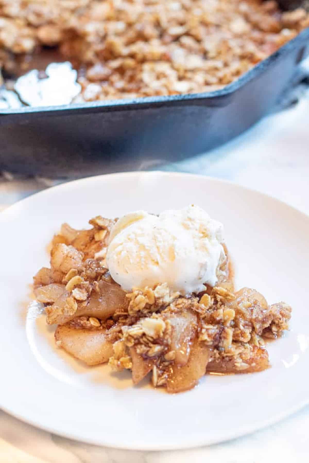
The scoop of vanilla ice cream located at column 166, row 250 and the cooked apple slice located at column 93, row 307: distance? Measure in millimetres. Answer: about 45 mm
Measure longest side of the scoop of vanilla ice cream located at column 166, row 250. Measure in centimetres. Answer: about 5.6 cm
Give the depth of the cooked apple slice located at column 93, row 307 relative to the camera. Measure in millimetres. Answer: about 360 mm
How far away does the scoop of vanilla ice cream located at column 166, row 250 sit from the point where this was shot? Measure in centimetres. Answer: about 36.1 cm
